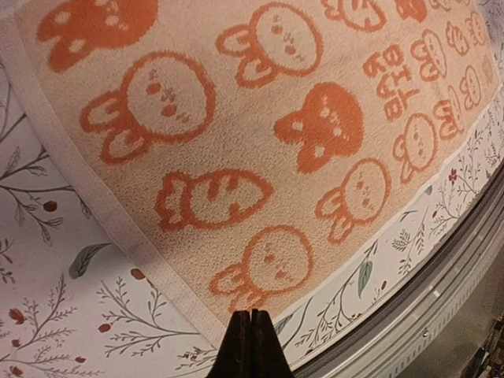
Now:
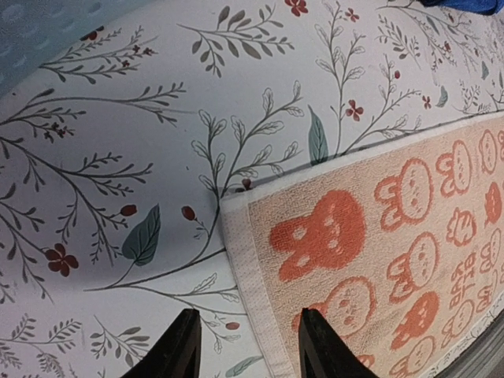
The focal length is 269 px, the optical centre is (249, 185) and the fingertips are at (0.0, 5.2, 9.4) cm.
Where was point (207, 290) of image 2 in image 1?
[16, 168]
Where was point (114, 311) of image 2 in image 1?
out of view
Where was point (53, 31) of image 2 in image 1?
out of view
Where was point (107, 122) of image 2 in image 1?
out of view
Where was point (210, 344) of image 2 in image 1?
[38, 234]
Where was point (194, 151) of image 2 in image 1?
out of view
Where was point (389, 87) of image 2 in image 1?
out of view
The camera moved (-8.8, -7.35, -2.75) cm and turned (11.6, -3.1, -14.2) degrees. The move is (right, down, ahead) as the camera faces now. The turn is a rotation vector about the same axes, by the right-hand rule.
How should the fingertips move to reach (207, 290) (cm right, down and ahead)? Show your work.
In image 1: (16, 168)
Lens distortion: too large to triangulate
Depth ≈ 13.7 cm
Right of the camera ≈ -2.3 cm
Down from the camera ≈ 5.7 cm
From the fingertips = (right, down, depth) − fingertips = (-2.3, 5.7, 13.7) − (0.0, 5.2, 9.4) = (-2.3, 0.5, 4.3) cm
Between the fingers? no
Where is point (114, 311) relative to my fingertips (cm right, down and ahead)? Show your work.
In image 1: out of view, so can't triangulate
Depth ≈ 12.4 cm
Right of the camera ≈ -7.4 cm
Down from the camera ≈ 6.9 cm
From the fingertips = (right, down, depth) − fingertips = (-7.4, 6.9, 12.4) − (0.0, 5.2, 9.4) = (-7.4, 1.7, 3.0) cm
Between the fingers? no
